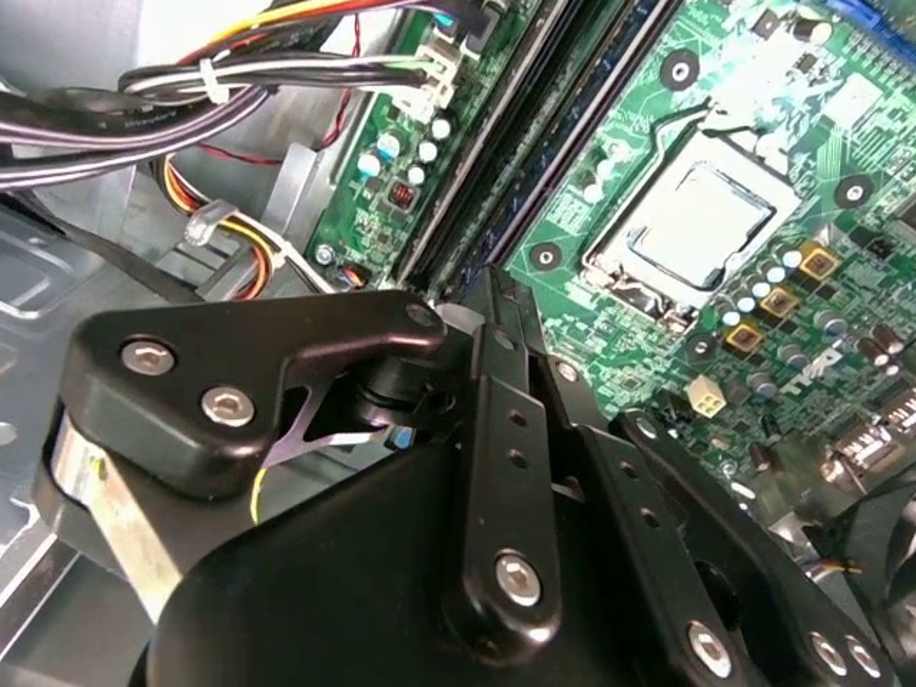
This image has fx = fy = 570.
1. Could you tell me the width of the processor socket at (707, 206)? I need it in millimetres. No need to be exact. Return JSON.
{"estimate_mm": 65}
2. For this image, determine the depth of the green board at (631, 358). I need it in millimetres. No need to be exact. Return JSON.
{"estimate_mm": 236}
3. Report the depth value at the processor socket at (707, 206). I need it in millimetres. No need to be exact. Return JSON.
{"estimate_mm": 193}
